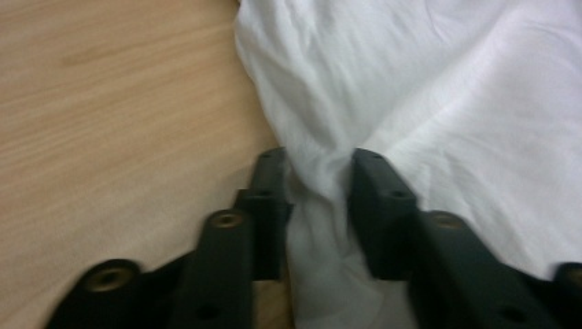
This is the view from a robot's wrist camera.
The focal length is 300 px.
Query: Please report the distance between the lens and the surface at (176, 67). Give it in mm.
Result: Approximately 143 mm
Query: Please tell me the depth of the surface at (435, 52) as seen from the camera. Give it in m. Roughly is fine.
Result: Approximately 0.14 m
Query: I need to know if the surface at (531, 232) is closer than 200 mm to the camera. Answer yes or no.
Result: Yes
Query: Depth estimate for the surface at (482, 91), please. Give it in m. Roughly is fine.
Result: Approximately 0.14 m
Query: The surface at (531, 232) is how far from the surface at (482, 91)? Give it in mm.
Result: Approximately 70 mm
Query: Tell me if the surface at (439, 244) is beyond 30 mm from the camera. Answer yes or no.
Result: Yes
